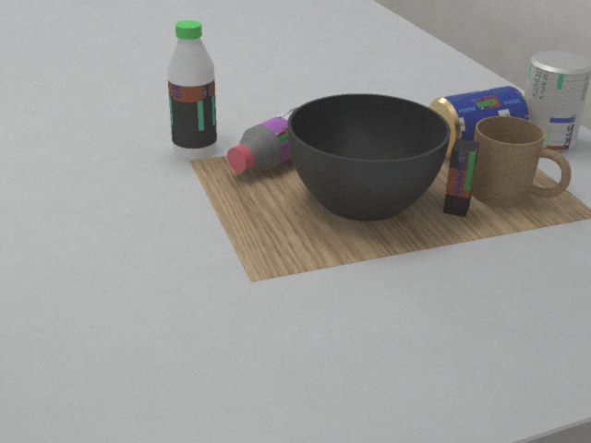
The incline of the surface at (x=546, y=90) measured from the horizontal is 90 degrees.
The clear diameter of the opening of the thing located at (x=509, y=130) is 7.0 cm.
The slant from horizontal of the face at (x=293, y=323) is 0 degrees.
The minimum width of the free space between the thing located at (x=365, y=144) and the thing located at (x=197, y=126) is 11.9 cm.
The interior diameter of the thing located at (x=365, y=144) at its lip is 16.5 cm.
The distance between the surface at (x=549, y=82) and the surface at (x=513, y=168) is 16.8 cm.
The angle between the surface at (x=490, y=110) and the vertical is 45 degrees.
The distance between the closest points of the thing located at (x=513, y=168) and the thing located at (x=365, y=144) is 3.5 cm.
